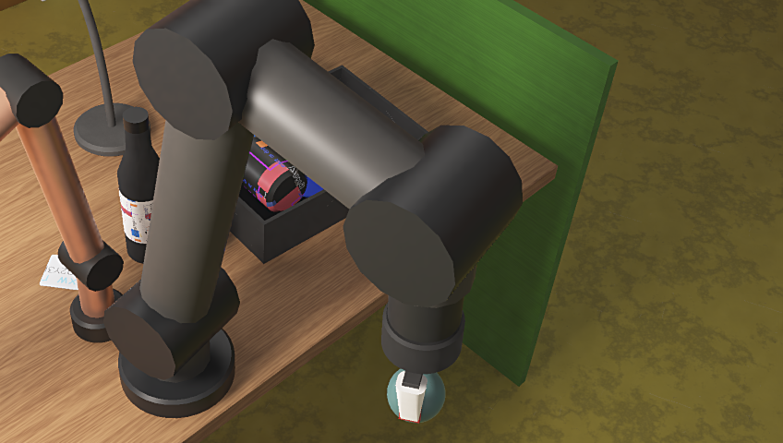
3D distance between the bottle at (137, 181) and pixel (596, 190) - 1.4 m
pixel (323, 24) or pixel (146, 180) in front - Pixel (146, 180)
the bottle at (137, 181) z distance from camera - 1.3 m
pixel (155, 139) camera distance - 1.6 m
pixel (663, 92) depth estimate - 2.8 m
pixel (146, 180)–pixel (323, 24) distance - 0.6 m
pixel (149, 353) camera range - 1.2 m
